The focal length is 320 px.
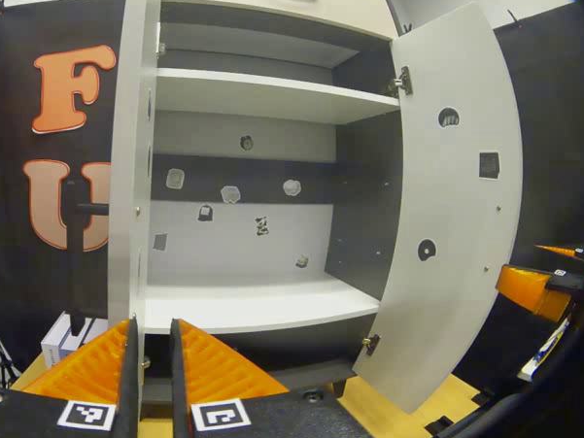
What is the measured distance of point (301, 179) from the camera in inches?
32.07

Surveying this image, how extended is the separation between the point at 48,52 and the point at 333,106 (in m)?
0.833

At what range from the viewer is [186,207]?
2.339 ft

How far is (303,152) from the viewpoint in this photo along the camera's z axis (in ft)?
2.658

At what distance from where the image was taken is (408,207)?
0.583 m

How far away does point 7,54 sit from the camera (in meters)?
0.507

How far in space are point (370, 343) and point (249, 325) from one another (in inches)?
12.09

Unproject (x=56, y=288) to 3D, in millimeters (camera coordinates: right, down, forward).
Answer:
(-677, 281, 731)

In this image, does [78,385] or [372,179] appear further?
[372,179]

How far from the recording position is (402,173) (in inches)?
23.70

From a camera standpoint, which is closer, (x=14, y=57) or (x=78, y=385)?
(x=78, y=385)

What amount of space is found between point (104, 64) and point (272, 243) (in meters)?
0.751

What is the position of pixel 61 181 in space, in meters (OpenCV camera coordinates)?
(-0.623, -0.105, 0.674)

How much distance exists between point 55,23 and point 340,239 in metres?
1.122

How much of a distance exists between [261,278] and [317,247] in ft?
0.604

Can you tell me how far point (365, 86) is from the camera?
26.07 inches

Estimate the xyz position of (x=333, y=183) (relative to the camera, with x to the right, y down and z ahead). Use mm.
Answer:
(119, -106, 862)

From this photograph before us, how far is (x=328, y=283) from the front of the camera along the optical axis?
78.9 cm

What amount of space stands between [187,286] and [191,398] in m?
0.638

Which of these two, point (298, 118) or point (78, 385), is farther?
point (298, 118)

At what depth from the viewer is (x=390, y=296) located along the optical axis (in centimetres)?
61.1
